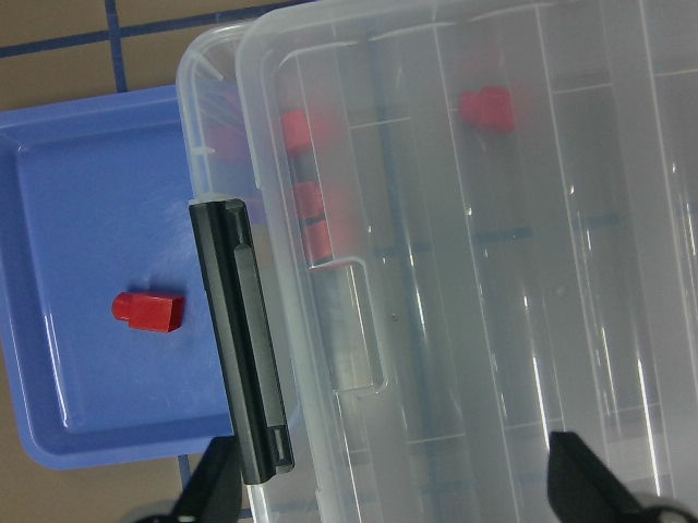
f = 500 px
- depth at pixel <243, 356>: 12.4 inches
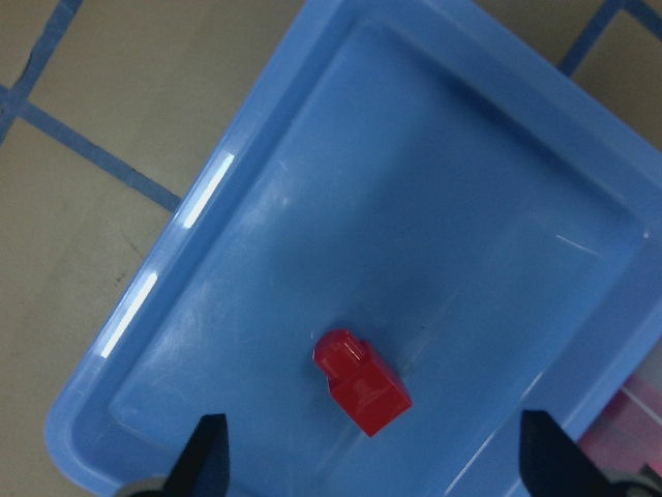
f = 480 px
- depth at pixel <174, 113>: 9.5 inches
